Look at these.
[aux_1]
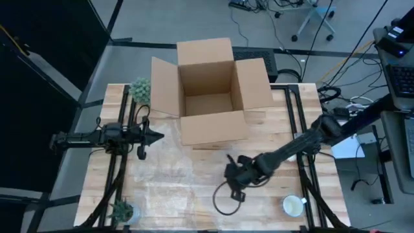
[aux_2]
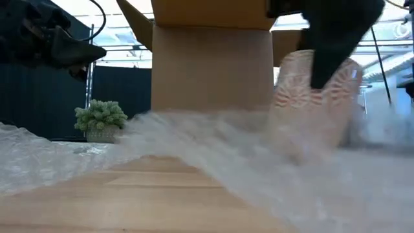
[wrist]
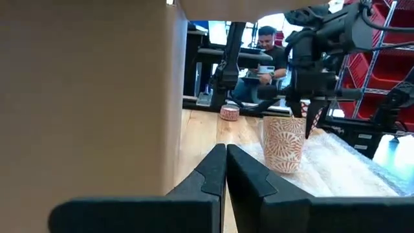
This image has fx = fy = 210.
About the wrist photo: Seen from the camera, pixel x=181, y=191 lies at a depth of 61 millimetres.
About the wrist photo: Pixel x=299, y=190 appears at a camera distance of 62 millimetres.
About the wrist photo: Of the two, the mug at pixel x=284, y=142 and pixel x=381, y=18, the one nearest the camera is the mug at pixel x=284, y=142.
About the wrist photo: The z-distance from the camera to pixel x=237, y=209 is 83 millimetres.
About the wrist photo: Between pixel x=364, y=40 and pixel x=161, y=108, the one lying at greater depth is pixel x=364, y=40.
